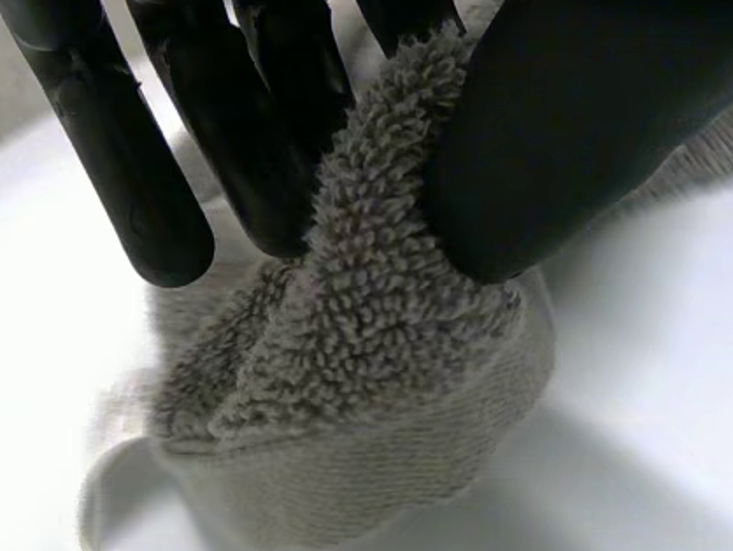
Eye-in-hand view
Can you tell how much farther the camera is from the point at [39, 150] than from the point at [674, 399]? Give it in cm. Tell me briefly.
by 29.2 centimeters

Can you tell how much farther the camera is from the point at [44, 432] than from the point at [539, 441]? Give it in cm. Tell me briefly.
by 5.5 centimeters

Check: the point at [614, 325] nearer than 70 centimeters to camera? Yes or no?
yes

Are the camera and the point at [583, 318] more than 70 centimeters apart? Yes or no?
no

